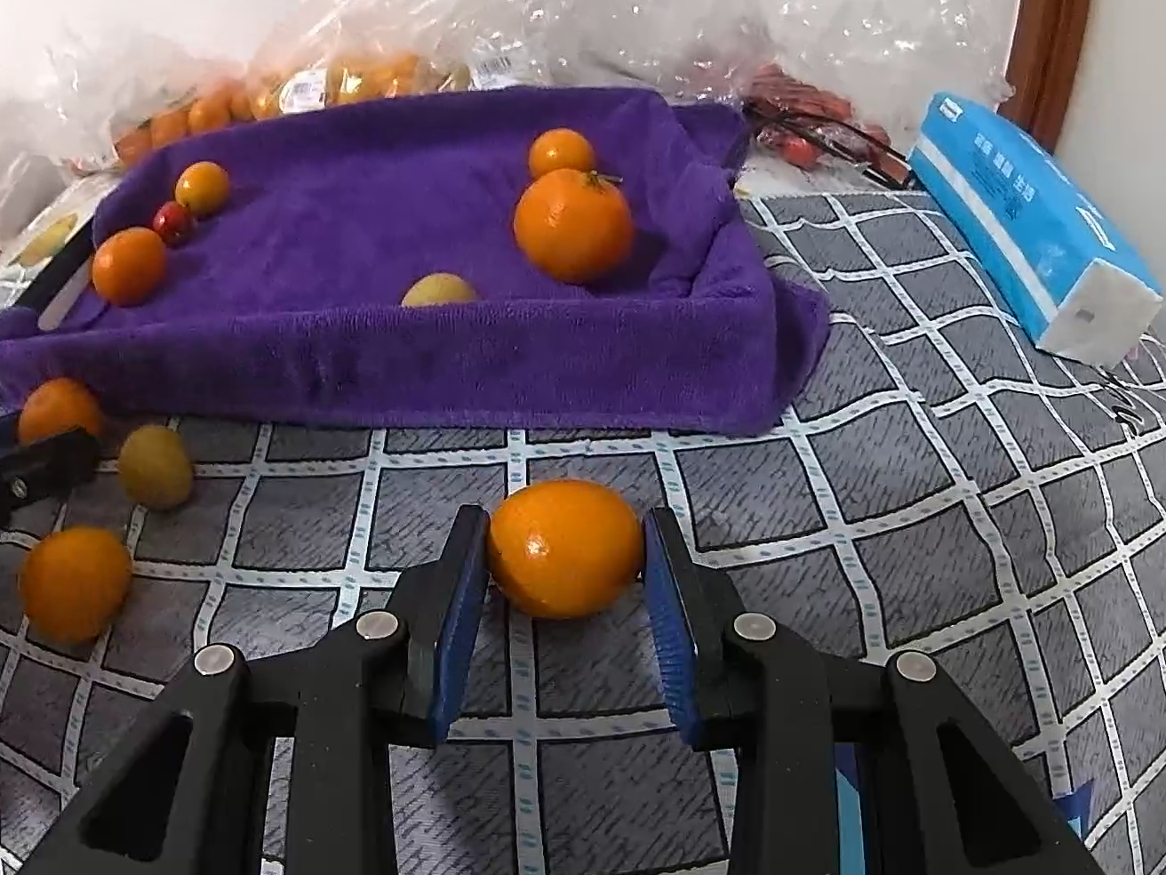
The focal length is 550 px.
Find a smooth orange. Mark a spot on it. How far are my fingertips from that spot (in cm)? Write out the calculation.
Where the fingertips would meet: pixel (571, 534), depth: about 12.9 cm
Smooth orange: pixel (567, 541), depth: about 10.2 cm
Ahead = object depth - fingertip depth = 10.2 - 12.9 = -2.7 cm
Right of the fingertips: about -0.1 cm
Down from the fingertips: about -0.6 cm
Total distance = sqrt(ahead^2 + right^2 + down^2) = sqrt((-2.7)^2 + (-0.1)^2 + (-0.6)^2) = 2.8 cm
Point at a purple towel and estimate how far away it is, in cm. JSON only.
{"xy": [276, 317], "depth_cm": 14.2}
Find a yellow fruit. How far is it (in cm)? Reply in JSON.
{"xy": [153, 466], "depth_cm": 12.9}
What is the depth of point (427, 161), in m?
0.283
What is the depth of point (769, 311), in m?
0.144
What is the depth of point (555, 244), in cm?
18.4
